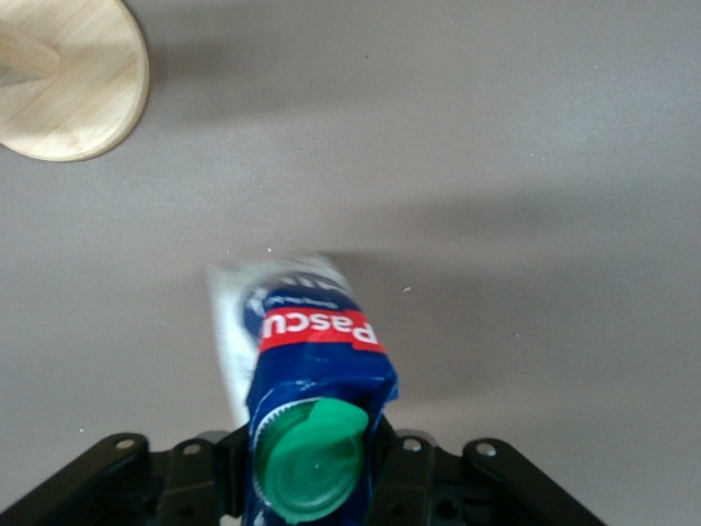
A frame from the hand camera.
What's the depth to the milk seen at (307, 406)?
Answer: 116 millimetres
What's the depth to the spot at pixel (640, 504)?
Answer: 352 millimetres
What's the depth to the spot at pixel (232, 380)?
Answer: 326 millimetres
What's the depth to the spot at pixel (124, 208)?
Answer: 301 millimetres
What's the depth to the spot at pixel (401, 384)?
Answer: 329 millimetres
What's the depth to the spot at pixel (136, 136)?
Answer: 292 millimetres
